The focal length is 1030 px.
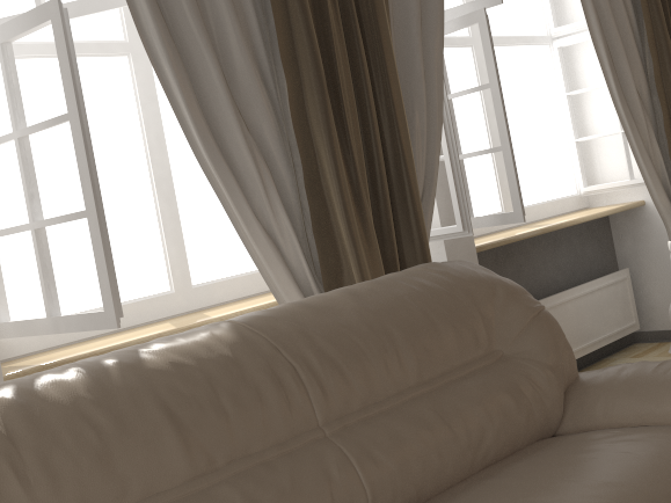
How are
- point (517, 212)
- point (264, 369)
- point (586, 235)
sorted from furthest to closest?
1. point (586, 235)
2. point (517, 212)
3. point (264, 369)

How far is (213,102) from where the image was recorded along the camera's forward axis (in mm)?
2984

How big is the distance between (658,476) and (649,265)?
3.88 metres

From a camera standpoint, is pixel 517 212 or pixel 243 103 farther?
pixel 517 212

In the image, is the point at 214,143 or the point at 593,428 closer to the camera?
the point at 593,428

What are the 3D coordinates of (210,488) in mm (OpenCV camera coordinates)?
(-218, 416, 1872)

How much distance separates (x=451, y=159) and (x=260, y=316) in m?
1.90

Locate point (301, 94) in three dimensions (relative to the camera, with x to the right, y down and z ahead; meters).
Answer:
(-0.10, -0.48, 3.13)

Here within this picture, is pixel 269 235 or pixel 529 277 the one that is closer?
pixel 269 235

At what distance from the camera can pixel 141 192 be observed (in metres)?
3.86

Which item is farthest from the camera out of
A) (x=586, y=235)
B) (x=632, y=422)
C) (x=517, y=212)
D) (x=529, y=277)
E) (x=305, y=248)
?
(x=586, y=235)

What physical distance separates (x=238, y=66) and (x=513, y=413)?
1336mm

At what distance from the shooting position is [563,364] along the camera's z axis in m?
2.61

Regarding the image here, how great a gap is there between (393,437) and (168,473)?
50cm

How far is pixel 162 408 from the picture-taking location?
6.21 ft

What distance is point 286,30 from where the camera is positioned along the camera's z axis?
122 inches

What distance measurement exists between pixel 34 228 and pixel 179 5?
30.7 inches

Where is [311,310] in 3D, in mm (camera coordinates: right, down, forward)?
(-53, 130, 2326)

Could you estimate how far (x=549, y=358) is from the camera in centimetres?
253

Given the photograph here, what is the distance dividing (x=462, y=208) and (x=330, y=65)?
1042mm

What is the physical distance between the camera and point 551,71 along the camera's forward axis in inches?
228

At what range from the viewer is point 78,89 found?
2.84 meters

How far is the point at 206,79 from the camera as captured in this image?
2.96 m
